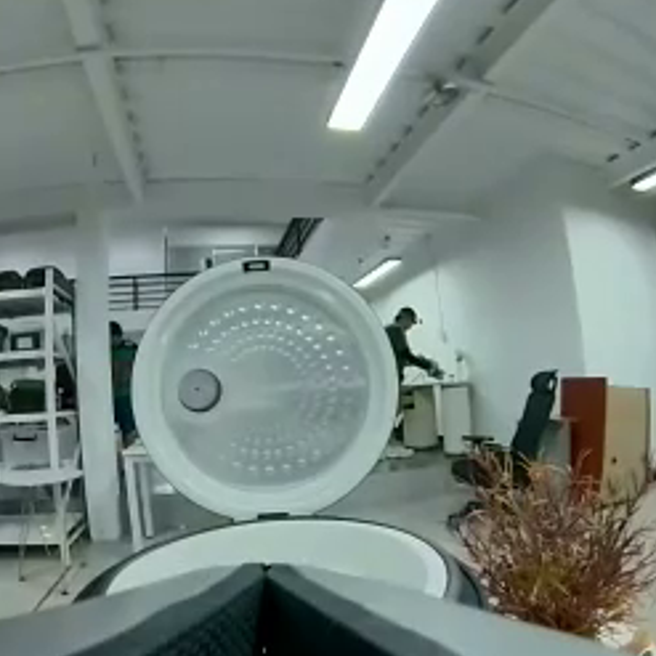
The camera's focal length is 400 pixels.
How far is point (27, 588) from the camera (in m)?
1.96
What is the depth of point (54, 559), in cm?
239.8
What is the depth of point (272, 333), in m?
0.41
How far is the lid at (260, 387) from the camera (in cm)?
40.6
